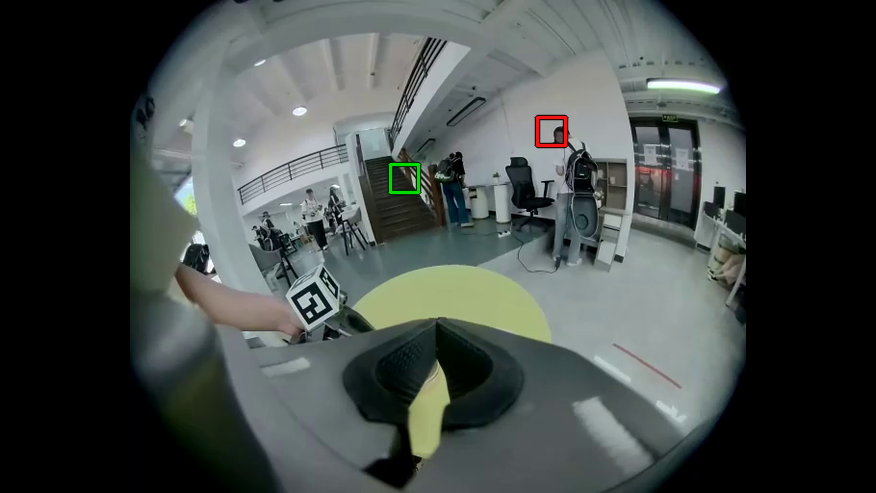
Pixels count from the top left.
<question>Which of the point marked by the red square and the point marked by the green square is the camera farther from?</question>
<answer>the point marked by the green square</answer>
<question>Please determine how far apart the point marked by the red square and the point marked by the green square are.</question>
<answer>3.92m</answer>
